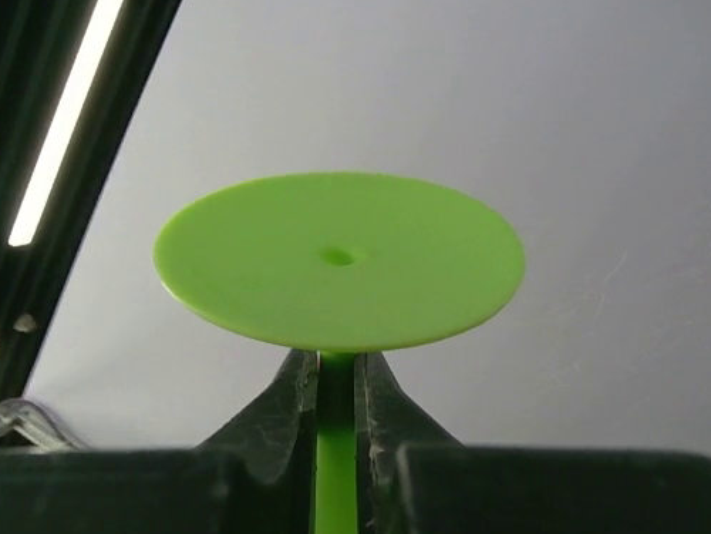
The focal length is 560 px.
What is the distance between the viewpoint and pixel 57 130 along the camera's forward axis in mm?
2157

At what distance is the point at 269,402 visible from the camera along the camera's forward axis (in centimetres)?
9.8

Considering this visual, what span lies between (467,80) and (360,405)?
0.615 metres

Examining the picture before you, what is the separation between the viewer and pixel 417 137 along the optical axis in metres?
0.675

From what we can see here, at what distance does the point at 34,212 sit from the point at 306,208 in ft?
8.428

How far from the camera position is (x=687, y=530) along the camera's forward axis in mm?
31

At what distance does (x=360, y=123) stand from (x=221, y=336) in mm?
357

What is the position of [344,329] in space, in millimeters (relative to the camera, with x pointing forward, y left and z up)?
(91, 2, -10)

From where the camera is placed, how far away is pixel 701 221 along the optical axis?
62.8 cm

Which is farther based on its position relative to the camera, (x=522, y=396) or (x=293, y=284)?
(x=522, y=396)

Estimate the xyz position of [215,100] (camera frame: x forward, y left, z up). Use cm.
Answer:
(72.2, 18.0, 21.4)

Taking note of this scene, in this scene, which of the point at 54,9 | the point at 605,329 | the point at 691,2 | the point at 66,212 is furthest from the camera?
the point at 66,212

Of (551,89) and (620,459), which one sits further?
(551,89)

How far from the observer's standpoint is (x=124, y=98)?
2390mm

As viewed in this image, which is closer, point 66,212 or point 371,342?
point 371,342

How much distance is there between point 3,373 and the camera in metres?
2.765

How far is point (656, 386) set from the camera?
2.223 feet

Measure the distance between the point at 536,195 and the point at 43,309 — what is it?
108.96 inches

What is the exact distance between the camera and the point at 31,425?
0.895 meters

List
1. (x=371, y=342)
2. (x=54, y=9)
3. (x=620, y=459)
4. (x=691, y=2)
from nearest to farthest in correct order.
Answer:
(x=620, y=459) < (x=371, y=342) < (x=691, y=2) < (x=54, y=9)

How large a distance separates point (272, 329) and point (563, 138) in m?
0.629

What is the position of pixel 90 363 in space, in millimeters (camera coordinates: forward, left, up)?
(867, 419, -153)

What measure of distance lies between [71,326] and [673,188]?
0.849m
